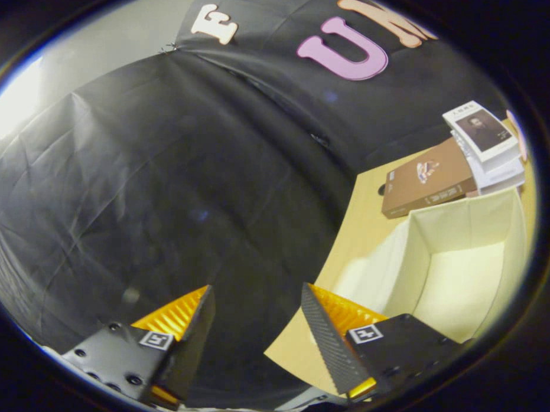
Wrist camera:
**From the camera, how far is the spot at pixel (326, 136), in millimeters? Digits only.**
849

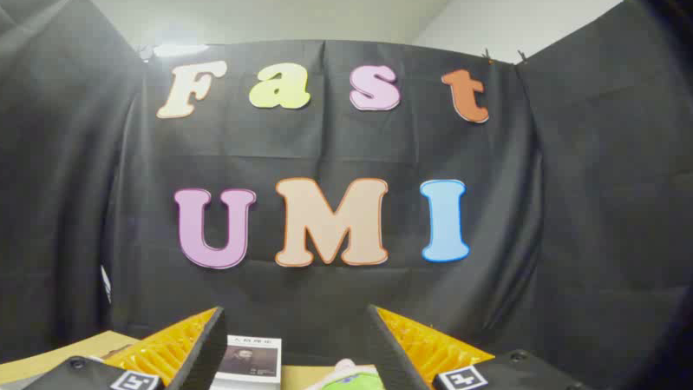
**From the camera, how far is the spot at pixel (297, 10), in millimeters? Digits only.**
2108

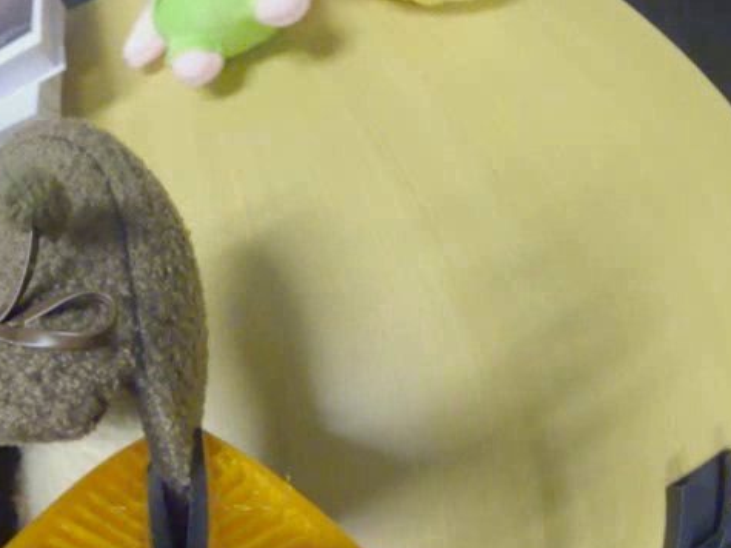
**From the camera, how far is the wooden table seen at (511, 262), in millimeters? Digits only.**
322

